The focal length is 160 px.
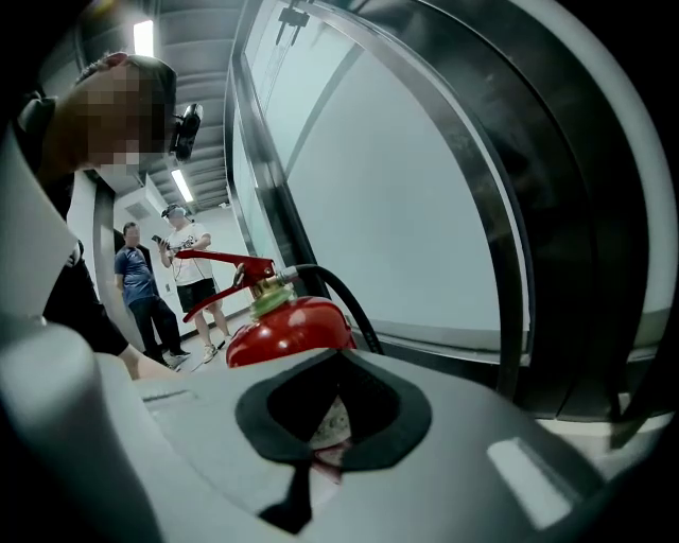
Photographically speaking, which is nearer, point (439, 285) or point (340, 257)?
point (439, 285)

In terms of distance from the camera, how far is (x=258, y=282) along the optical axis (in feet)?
0.474

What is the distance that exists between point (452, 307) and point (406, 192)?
0.765 ft

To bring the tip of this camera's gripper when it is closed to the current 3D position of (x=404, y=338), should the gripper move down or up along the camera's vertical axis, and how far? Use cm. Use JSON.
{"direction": "down", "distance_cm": 13.3}

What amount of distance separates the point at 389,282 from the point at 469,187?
0.282 metres

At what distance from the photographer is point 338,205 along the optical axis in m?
0.425

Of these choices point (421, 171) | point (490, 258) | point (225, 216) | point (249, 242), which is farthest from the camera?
point (225, 216)

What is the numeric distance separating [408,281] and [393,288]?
0.053 metres

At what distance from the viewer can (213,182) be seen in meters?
2.542

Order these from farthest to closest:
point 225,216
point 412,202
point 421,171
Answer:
point 225,216
point 412,202
point 421,171

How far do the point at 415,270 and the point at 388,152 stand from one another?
241 millimetres

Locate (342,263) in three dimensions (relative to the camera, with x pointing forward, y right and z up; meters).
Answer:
(0.508, 0.001, 0.021)

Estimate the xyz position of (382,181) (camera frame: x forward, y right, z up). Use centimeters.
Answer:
(29.8, 8.3, 17.9)

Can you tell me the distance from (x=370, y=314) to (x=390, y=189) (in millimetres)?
352

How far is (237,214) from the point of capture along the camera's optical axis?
222.5cm

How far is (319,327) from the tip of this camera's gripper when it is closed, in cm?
2.6

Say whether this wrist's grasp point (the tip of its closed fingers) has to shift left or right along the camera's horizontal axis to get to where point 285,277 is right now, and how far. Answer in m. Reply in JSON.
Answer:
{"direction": "left", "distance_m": 0.049}

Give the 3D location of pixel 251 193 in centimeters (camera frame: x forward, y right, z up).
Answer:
(131.8, -84.6, 72.3)

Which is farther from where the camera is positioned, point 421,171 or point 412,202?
point 412,202

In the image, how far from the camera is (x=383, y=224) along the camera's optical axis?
335 mm

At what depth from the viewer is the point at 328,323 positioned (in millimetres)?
135

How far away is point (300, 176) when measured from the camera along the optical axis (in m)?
0.527

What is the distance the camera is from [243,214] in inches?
85.91

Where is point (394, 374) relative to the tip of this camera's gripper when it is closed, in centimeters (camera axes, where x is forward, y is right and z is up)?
(-3.8, 3.2, 0.2)

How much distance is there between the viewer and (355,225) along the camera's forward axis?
1.316 feet

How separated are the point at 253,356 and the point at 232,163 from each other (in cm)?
289.7

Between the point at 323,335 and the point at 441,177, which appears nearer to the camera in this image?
the point at 323,335
